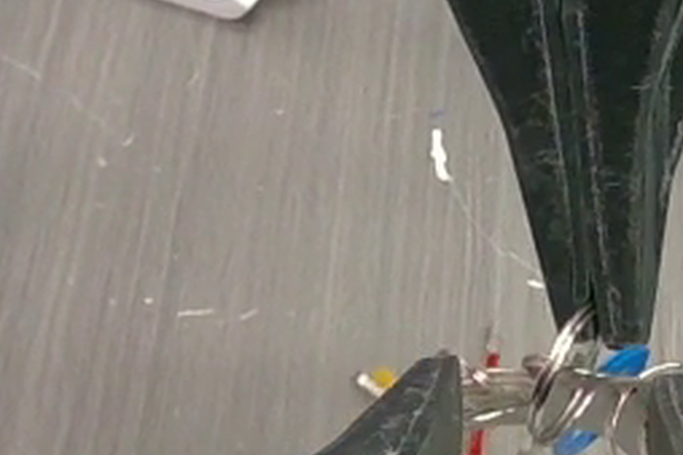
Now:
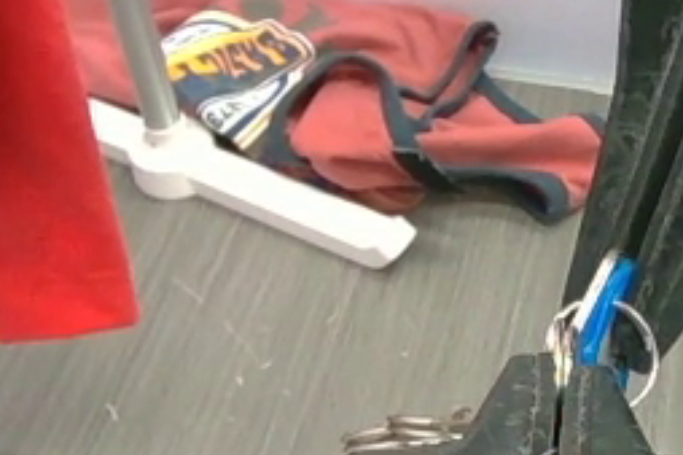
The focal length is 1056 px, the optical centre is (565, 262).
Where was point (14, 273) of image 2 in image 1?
out of view
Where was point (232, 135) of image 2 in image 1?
out of view
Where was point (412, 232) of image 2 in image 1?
out of view
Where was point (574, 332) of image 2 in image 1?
moved
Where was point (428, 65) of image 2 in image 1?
out of view
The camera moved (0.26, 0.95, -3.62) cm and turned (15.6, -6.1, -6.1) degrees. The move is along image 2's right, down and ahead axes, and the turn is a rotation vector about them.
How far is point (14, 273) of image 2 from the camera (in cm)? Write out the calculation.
Same point in image 1: out of view, so can't triangulate
Depth ≈ 43.7 cm
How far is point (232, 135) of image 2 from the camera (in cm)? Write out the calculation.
Same point in image 1: out of view, so can't triangulate
Depth ≈ 69.5 cm
